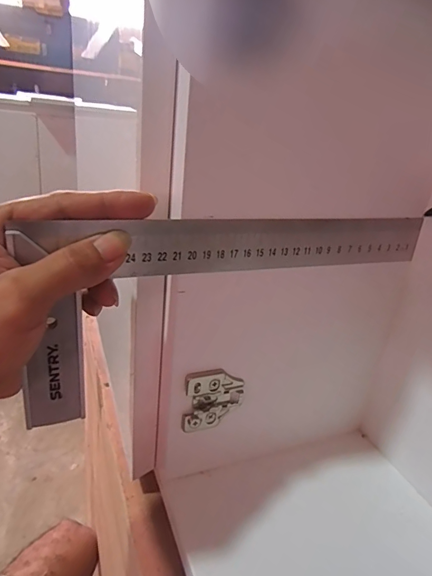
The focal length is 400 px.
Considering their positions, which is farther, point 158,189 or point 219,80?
point 158,189

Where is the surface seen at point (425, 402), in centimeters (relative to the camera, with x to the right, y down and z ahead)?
(17.7, 9.7, 33.9)

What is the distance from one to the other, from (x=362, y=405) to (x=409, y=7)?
33.9cm

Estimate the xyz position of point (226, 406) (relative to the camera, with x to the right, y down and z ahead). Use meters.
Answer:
(0.009, 0.094, 0.325)

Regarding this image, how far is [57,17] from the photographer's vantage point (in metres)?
2.205

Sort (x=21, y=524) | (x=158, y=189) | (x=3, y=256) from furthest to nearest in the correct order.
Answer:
(x=21, y=524), (x=158, y=189), (x=3, y=256)

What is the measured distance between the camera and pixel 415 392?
0.347m

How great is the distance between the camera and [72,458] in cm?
119.5

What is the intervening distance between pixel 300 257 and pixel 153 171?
12.2 centimetres

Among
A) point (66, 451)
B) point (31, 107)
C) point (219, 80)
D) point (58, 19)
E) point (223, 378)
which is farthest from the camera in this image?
point (58, 19)

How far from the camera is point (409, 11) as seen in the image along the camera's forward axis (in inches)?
10.07

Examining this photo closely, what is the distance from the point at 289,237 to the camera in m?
0.283

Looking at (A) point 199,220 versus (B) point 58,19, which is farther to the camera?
(B) point 58,19

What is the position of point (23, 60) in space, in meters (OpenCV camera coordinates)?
(-1.060, -1.257, 2.197)

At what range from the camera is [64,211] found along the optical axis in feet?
0.714

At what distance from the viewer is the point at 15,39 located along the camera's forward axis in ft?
6.835

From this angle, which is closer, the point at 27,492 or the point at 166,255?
the point at 166,255

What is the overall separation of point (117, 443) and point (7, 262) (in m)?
0.273

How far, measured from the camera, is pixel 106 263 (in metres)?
0.223

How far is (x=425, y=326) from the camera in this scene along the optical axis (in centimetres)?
33.5

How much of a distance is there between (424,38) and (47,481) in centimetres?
125.3

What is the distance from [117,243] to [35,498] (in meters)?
1.091

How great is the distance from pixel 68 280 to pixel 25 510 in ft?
3.541
